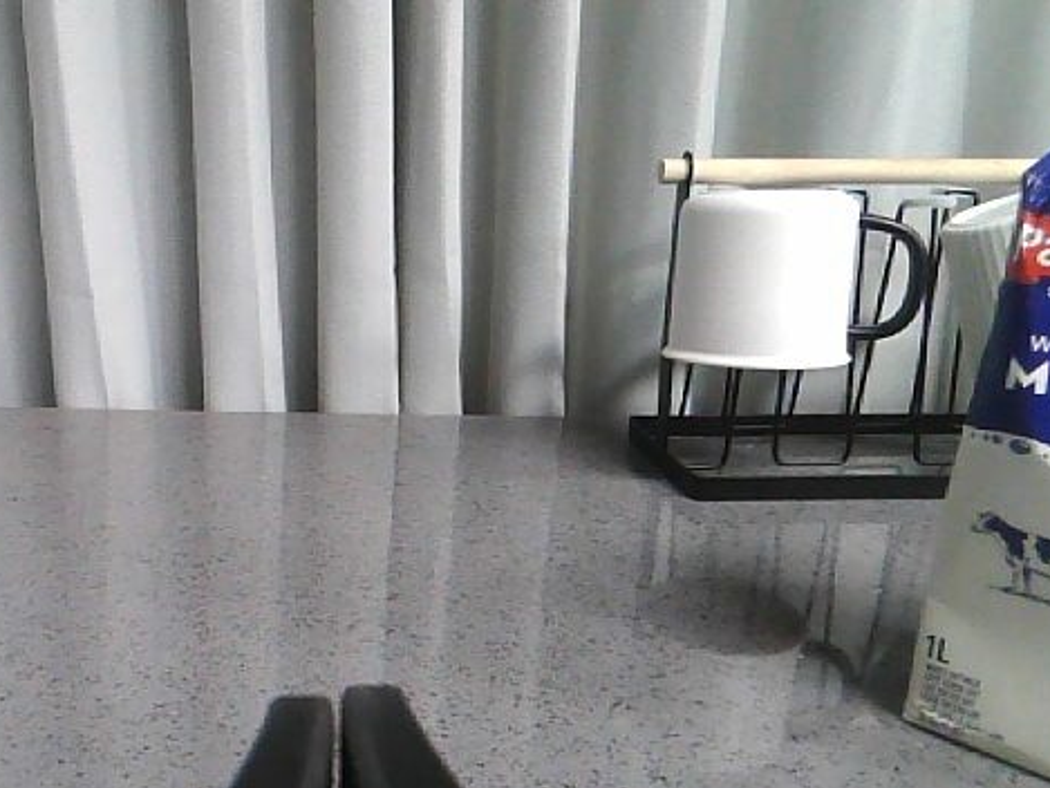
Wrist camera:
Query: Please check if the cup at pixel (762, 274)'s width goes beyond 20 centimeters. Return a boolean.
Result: False
